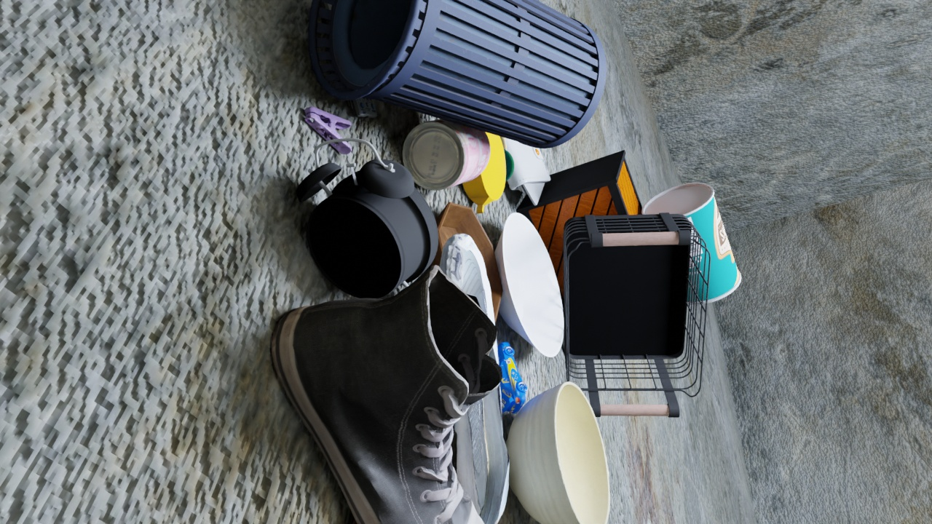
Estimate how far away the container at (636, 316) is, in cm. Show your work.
Edges: (636, 214), (636, 415)
True span ≈ 25.1 cm
Apparent span = 415 - 214 = 201 px
Focal length ≈ 670 px
Distance = focal length · true span / apparent span = 670 · 25.1 / 201 = 83.7 cm
